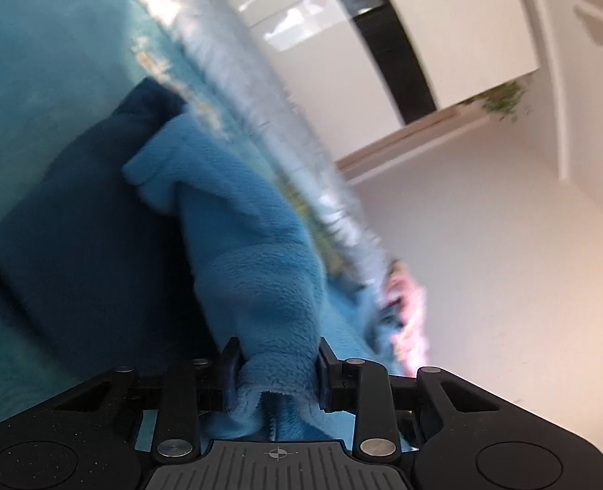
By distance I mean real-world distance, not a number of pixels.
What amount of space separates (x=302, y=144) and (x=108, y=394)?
79.5cm

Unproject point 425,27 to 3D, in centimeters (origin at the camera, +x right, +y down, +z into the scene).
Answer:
(75.0, -129.5, 163.8)

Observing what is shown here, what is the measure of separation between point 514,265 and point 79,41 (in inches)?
106.36

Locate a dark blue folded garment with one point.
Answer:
(80, 248)

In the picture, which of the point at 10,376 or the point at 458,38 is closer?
the point at 10,376

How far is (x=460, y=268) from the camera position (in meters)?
2.45

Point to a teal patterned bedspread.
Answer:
(7,91)

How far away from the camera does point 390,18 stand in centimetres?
160.1

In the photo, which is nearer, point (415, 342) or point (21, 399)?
point (21, 399)

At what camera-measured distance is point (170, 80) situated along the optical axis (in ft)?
1.38

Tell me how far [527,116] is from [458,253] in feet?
4.95

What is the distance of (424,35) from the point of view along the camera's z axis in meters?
1.67

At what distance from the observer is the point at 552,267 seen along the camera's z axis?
203.5 cm

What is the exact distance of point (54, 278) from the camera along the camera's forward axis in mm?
122

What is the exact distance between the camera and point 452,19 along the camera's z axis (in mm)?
1595

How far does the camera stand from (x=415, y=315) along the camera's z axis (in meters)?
1.07

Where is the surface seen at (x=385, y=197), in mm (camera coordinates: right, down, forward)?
(847, -484, 3368)

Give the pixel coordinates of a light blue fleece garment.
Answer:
[245, 248]

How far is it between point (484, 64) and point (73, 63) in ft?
7.75
